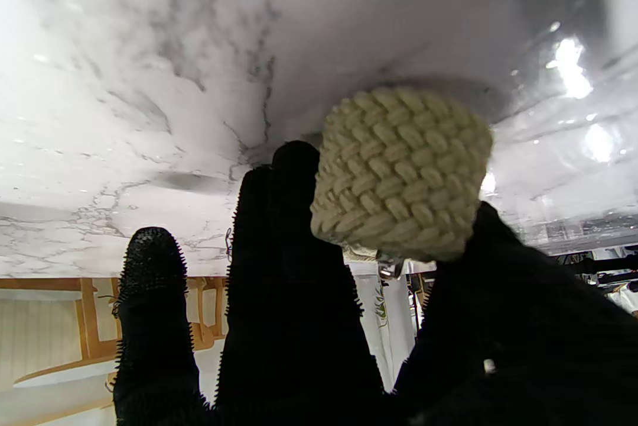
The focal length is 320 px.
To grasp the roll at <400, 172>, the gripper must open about 4.0 centimetres.
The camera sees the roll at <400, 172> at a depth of 7.2 centimetres.
